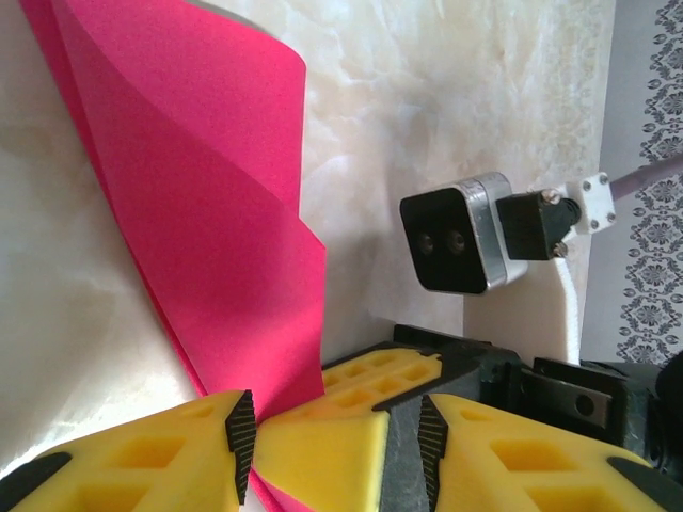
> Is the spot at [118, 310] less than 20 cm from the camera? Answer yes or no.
yes
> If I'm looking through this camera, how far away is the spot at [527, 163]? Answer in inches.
about 12.9 in
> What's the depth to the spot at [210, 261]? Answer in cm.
about 11.4 cm
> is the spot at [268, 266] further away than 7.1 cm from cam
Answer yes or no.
yes
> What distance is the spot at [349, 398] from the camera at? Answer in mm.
about 130 mm
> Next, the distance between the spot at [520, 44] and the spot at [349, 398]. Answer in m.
about 0.281 m
